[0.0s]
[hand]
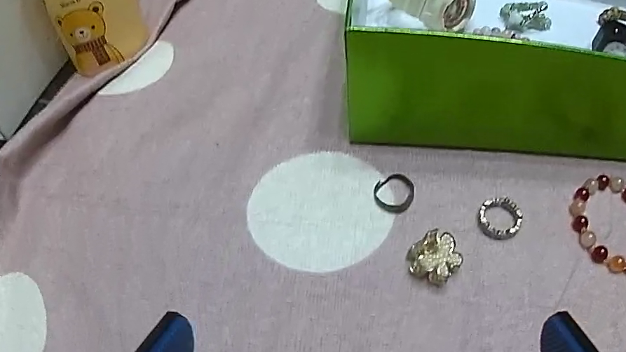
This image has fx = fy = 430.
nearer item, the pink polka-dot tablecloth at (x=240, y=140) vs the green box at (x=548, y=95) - the green box
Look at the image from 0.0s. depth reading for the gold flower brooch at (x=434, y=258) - 0.18 m
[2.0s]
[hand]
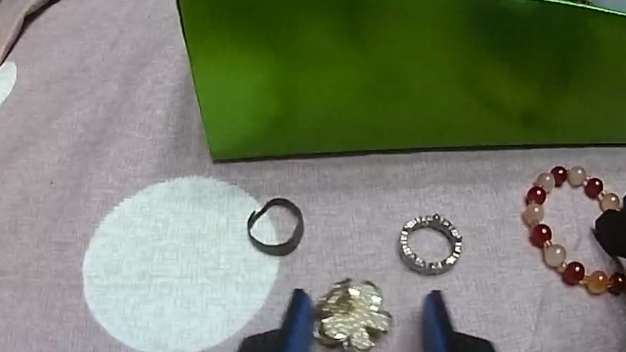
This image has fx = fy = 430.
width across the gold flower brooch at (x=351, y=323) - 0.02 m
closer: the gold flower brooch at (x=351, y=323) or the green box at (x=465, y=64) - the gold flower brooch
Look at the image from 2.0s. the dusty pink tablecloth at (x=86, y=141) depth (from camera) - 0.16 m
